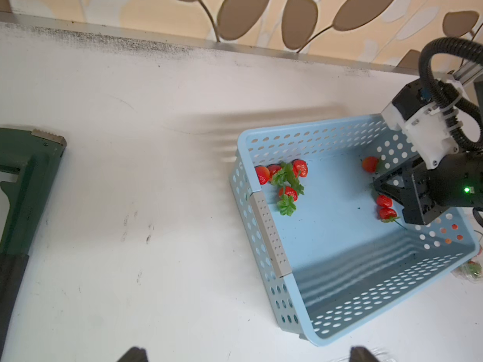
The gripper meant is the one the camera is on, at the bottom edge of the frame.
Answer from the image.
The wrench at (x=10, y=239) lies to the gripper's left.
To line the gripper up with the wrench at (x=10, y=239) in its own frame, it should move 21.3 centimeters to the left and 3.6 centimeters down.
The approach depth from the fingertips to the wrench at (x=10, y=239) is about 13.4 centimeters.
